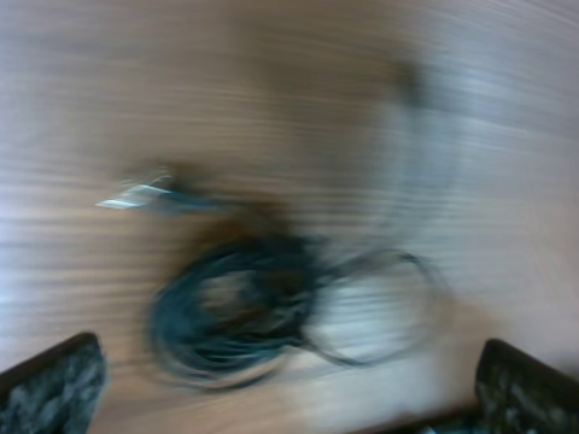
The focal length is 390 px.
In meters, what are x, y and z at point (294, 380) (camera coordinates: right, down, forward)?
(0.004, 0.111, 0.266)

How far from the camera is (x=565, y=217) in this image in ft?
0.98

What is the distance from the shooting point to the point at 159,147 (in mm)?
169

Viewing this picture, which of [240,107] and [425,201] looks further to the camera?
[425,201]

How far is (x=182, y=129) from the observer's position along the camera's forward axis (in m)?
0.17

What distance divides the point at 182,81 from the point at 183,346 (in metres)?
0.14

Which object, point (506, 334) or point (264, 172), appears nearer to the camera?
point (264, 172)

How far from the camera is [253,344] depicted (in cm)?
23.8

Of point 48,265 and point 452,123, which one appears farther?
point 452,123

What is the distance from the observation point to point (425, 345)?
303 millimetres

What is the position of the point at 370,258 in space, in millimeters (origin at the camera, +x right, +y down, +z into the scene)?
(50, 26, 242)

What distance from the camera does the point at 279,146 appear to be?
7.42 inches

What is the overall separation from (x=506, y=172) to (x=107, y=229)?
23.8 centimetres

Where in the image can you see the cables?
[228, 316]

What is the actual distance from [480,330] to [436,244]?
11.9 cm

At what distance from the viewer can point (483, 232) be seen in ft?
0.88

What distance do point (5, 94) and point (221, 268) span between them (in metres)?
0.12

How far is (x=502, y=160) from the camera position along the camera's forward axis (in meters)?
0.25
